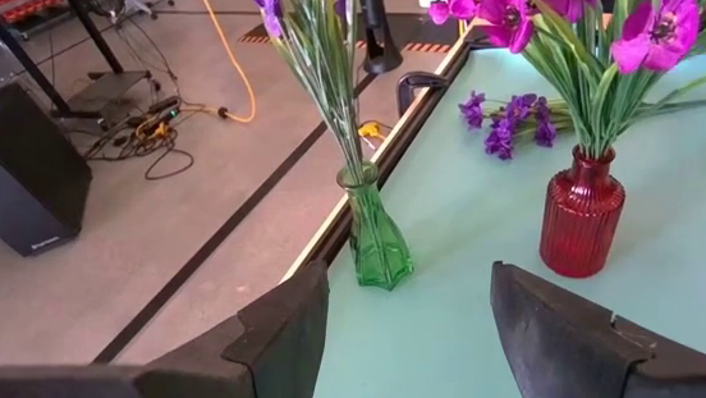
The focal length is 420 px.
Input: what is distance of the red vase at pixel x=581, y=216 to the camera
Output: The range from the camera to the red vase at pixel x=581, y=216 is 0.32 meters.
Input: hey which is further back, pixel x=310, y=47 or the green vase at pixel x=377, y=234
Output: As for pixel x=310, y=47 and the green vase at pixel x=377, y=234, the farther away is the green vase at pixel x=377, y=234.
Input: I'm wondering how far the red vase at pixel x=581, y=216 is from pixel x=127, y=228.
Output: A string stretched from pixel x=127, y=228 to the red vase at pixel x=581, y=216 would measure 2.06 meters.
